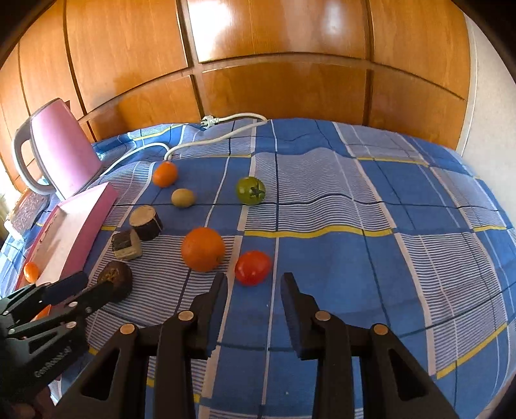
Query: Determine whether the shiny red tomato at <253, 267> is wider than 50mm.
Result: No
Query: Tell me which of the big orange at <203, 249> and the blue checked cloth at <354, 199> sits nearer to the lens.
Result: The big orange
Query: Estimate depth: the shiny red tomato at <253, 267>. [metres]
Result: Roughly 0.149m
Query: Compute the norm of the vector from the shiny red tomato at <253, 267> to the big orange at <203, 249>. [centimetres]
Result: Roughly 4.3cm
